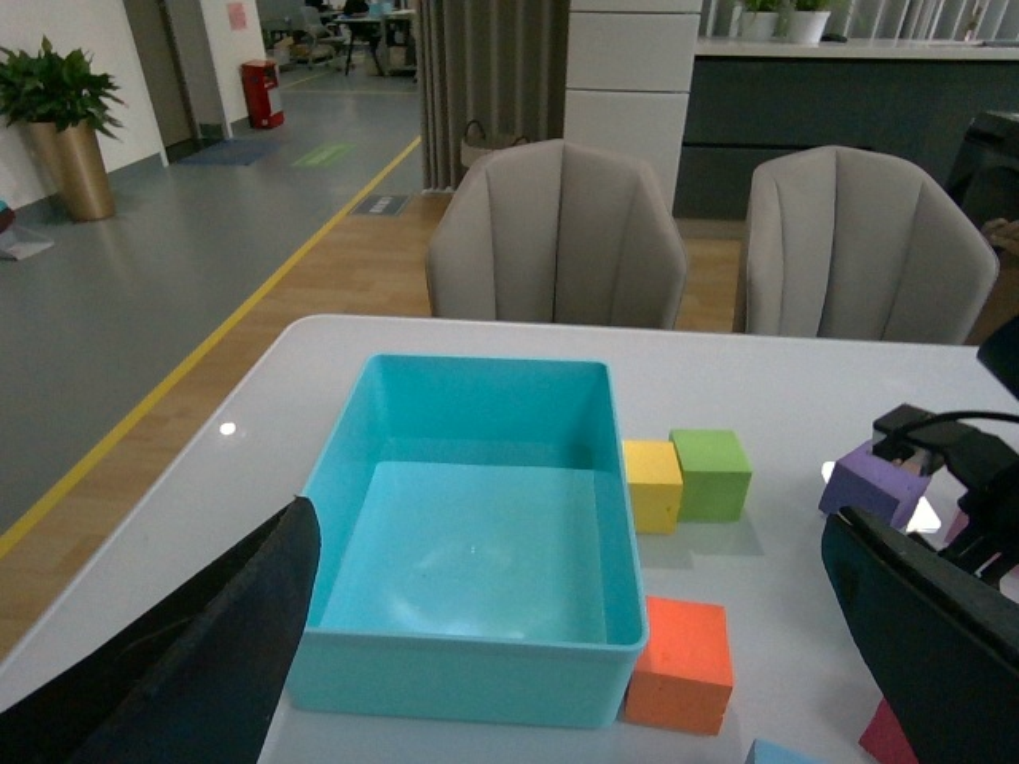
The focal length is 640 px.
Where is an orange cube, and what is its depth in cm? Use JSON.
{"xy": [680, 685], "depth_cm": 39.1}
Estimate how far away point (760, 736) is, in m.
0.418
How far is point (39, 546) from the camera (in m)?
1.520
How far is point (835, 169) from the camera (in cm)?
104.2
